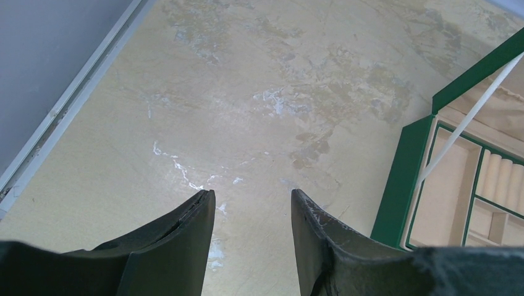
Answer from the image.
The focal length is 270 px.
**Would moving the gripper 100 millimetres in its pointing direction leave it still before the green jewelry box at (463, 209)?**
no

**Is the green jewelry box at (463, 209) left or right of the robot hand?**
right

